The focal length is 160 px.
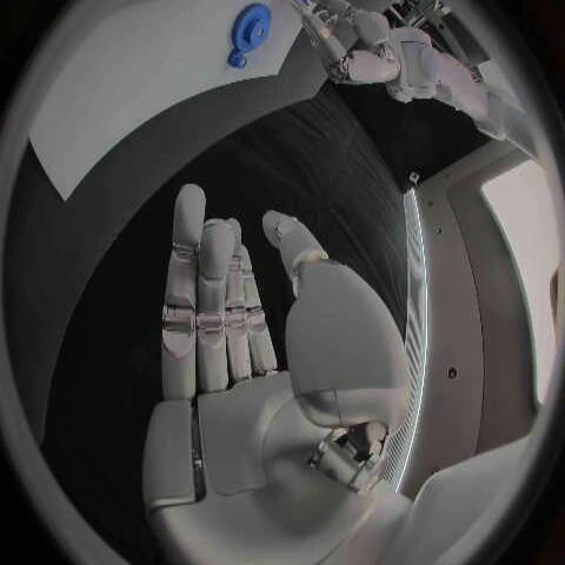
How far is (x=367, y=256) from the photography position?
1.13 metres

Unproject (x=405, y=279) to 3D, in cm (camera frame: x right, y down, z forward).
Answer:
(156.2, -2.3, 156.6)

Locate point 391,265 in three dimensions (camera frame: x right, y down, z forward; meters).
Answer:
(1.157, -0.134, 1.366)

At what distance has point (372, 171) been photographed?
1.60 meters

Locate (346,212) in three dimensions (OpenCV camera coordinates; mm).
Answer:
(514, -415, 1073)

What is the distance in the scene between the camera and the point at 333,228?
95.6 cm

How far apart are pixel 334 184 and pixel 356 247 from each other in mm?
416

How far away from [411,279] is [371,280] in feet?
3.72

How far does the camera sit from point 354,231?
108.6cm

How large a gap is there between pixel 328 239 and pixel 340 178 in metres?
0.56

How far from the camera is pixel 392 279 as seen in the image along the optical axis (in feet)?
4.37

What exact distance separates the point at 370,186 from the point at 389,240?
1.690ft

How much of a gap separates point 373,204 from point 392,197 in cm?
94.8

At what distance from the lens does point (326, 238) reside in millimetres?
903

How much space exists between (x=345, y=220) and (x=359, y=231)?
179 mm

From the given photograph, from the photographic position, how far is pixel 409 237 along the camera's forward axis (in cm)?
196.3

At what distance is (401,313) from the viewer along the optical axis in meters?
1.36

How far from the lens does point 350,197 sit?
3.764ft
